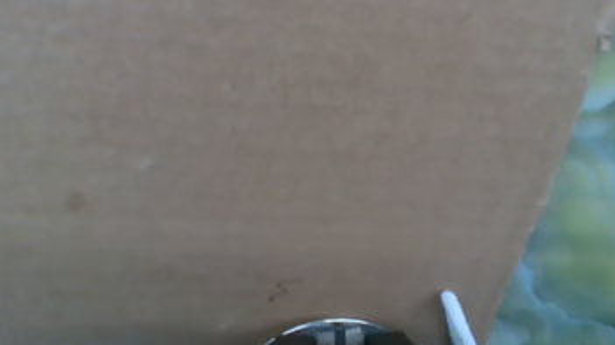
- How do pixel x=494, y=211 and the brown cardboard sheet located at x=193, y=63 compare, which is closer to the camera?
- the brown cardboard sheet located at x=193, y=63
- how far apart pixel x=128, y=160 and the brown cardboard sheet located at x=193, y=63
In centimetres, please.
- 3.4 centimetres
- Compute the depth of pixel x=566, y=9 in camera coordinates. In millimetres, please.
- 212 millimetres
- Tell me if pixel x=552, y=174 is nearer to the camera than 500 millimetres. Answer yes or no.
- yes
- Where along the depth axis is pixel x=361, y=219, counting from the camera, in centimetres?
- 24.4 centimetres
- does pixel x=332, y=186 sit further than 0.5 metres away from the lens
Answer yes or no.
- no
